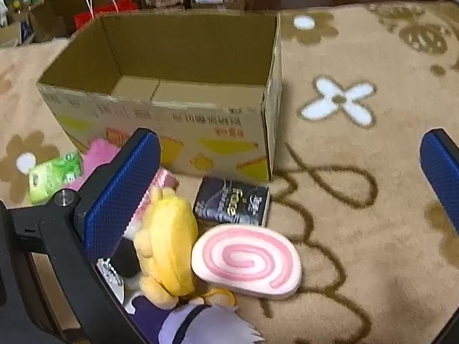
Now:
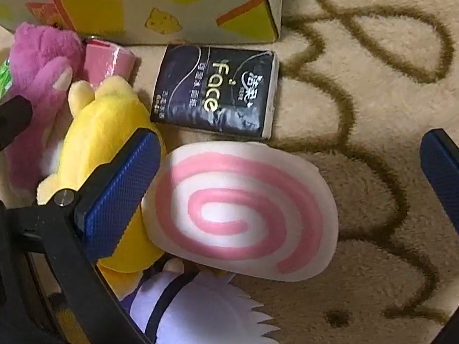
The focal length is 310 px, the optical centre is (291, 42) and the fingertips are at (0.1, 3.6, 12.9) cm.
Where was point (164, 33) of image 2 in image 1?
[201, 169]
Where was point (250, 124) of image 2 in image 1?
[253, 223]
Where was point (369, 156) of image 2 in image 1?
[322, 246]
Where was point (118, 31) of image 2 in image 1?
[169, 163]
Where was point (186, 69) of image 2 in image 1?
[216, 190]
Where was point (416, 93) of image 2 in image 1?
[352, 213]
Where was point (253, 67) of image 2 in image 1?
[256, 193]
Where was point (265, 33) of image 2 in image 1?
[263, 177]
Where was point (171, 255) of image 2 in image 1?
[203, 285]
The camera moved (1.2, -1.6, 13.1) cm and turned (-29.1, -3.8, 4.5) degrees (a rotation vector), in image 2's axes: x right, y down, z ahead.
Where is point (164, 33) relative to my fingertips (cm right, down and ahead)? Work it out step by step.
In image 1: (201, 169)
Lens distortion: noticeable, but triangulation still works here
With the camera's turn undone = (201, 169) rotated by (29.1, 3.8, -4.5) degrees = (232, 10)
Shift in x = 232 - 164 = 68 px
Pixels from centre = 232 - 291 = -59 px
Depth = (focal length * move right - pixels from centre * move ahead) / shift = (310 * 1.2 - (-59) * 13.1) / 68 = (372 - (-772.9)) / 68 = 1144.9 / 68 = 16.8 cm
Right of the camera: about -7.3 cm
Down from the camera: about -0.5 cm
Offset = (right, down, depth) - fingertips = (-7.3, -0.5, 16.8) - (0.1, 3.6, 12.9) = (-7.4, -4.1, 3.9) cm
If I closed now, would that point be between the fingertips? no
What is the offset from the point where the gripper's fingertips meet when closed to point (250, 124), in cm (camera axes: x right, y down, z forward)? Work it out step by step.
In image 1: (253, 223)
Lens distortion: too large to triangulate
Depth by eye: about 14.4 cm
Right of the camera = (x - centre x) * depth / focal length = (250 - 291) * 14.4 / 310 = -1.9 cm
Down from the camera = (y - centre y) * depth / focal length = (124 - 42) * 14.4 / 310 = 3.8 cm
Offset = (right, down, depth) - fingertips = (-1.9, 3.8, 14.4) - (0.1, 3.6, 12.9) = (-2.0, 0.2, 1.5) cm
If I closed now, would that point be between the fingertips? maybe
